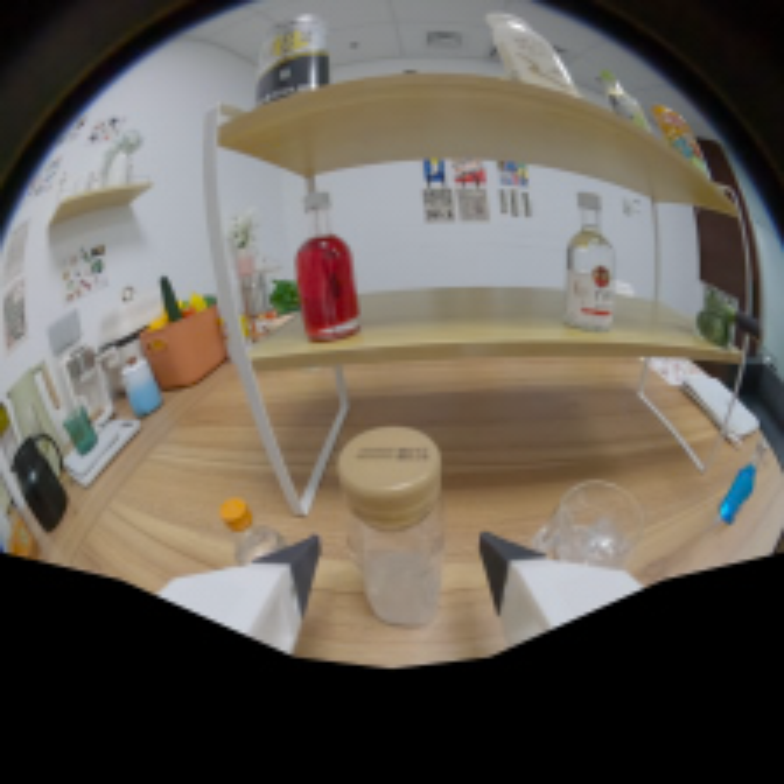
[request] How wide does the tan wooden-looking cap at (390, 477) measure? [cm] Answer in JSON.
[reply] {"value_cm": 3}
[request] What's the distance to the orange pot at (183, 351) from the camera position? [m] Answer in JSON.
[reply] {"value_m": 0.54}
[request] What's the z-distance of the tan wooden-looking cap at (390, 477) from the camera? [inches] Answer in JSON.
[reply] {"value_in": 4}
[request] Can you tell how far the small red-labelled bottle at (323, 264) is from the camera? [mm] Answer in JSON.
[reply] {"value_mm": 172}
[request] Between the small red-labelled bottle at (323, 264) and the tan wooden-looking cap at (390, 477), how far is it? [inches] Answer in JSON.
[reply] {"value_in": 5}
